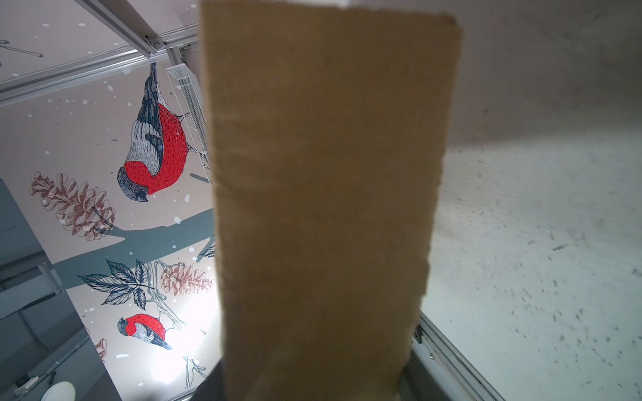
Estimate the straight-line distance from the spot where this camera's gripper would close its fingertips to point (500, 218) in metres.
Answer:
0.17

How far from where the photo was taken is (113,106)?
2.222ft

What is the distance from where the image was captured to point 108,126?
0.68 metres

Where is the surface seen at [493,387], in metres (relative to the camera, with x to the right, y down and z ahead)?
(0.206, 0.213, 0.267)

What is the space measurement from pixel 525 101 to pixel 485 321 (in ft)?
0.70

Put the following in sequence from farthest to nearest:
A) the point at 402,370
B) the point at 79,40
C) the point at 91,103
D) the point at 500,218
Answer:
the point at 91,103, the point at 79,40, the point at 500,218, the point at 402,370

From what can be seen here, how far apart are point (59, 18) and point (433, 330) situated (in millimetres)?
968

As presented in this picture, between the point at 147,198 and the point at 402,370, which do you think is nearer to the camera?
the point at 402,370

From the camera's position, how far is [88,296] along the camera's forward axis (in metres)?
0.75

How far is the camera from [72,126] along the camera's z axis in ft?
2.19

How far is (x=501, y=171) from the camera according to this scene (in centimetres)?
16.5

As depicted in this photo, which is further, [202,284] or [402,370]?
[202,284]

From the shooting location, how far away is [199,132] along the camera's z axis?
2.256 feet

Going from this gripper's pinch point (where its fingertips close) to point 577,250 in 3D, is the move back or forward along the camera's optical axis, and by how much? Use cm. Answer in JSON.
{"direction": "forward", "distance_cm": 4.0}

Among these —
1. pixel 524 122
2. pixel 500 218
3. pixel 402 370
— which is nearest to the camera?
pixel 402 370

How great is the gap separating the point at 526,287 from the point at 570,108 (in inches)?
5.11

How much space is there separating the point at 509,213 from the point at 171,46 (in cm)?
85.5

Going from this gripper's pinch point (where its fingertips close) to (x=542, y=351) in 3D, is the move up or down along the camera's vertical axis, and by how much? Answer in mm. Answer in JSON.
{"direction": "down", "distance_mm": 66}

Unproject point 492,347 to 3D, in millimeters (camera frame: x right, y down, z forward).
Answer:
(186, 152, 243)

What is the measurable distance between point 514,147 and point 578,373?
6.20 inches

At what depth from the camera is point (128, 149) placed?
70.2 centimetres

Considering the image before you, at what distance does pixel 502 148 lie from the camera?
0.16 m

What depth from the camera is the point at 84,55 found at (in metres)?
0.61

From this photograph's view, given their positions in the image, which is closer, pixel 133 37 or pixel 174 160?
pixel 133 37

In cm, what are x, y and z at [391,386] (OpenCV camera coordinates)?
(1.9, 4.9, 6.2)

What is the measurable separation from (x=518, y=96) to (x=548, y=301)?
13.9 centimetres

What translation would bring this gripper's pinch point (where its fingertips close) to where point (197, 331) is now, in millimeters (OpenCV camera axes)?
(-440, 405, 718)
